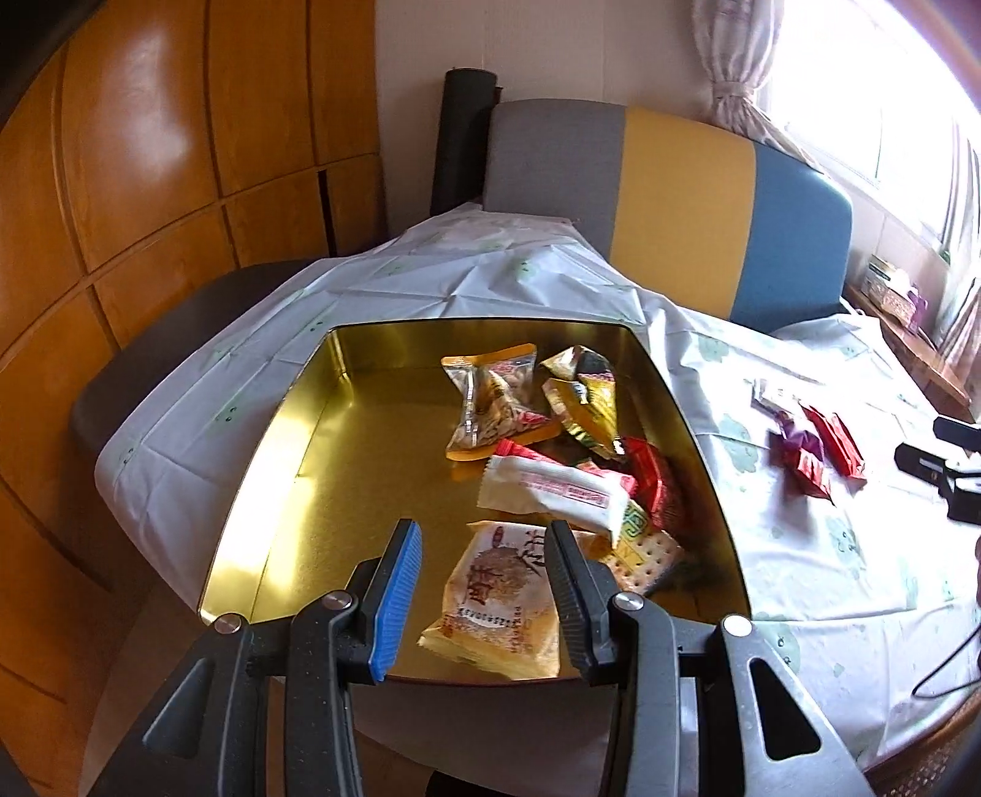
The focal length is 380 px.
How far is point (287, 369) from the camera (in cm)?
36.4
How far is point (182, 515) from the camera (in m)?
0.23
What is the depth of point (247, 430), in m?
0.30
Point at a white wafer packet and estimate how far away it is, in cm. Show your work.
Location: (552, 490)
Edge pixels: (483, 472), (624, 514)
Apparent span = √((624 - 483)² + (514 - 472)²) = 147 px
Physical span ≈ 8.6 cm
Depth = focal length · physical span / apparent span = 380 · 8.6 / 147 = 22.2 cm
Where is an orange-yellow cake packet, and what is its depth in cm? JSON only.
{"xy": [503, 606], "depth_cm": 16.8}
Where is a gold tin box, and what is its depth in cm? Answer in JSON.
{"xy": [287, 490], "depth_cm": 24.6}
